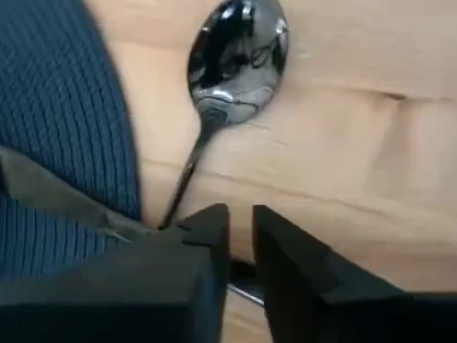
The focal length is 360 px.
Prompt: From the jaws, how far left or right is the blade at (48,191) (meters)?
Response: 0.083 m left or so.

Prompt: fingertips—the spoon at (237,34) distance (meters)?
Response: I estimate 0.078 m.

